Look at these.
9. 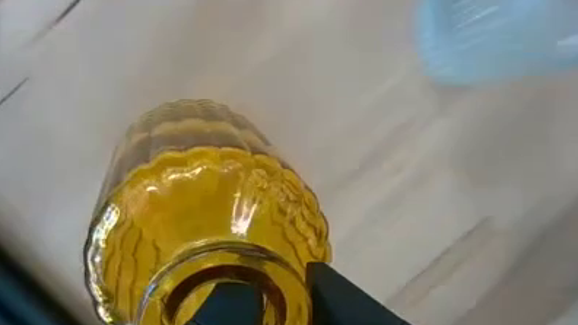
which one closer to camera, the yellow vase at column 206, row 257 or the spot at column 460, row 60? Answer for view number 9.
yellow vase at column 206, row 257

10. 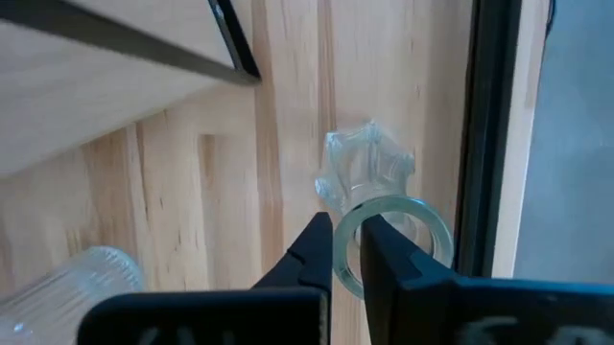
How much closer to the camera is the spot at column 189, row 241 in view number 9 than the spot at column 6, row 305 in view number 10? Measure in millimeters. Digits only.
83

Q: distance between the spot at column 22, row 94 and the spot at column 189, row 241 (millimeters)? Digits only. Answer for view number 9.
139

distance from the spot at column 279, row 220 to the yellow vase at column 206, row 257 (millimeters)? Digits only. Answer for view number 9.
19

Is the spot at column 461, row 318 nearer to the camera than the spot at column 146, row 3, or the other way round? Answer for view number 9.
spot at column 146, row 3

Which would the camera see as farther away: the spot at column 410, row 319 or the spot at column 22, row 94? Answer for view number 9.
spot at column 410, row 319

